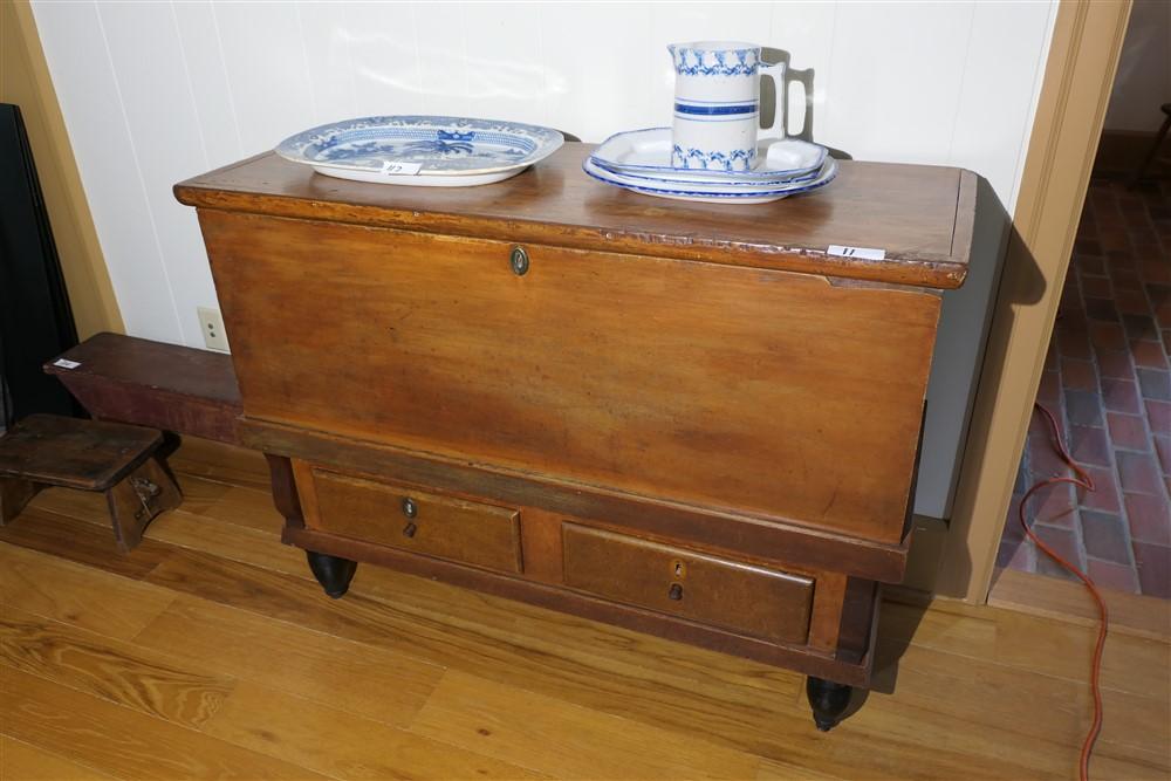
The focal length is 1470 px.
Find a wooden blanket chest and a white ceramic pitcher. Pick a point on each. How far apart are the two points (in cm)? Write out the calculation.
Wooden blanket chest: at (597, 389), depth ≈ 215.4 cm
White ceramic pitcher: at (719, 104), depth ≈ 208.8 cm
Offset across the image ≈ 43.9 cm
Depth offset = 215.4 - 208.8 = 6.6 cm
Total distance = √(offset across the image² + depth offset²) = √(43.9² + 6.6²) = 44.4 cm
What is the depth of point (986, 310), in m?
2.399
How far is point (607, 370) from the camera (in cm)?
213.3
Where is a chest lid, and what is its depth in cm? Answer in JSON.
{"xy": [643, 225], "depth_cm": 203.0}
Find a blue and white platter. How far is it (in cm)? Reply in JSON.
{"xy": [423, 149], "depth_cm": 236.7}
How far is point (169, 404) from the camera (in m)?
2.925
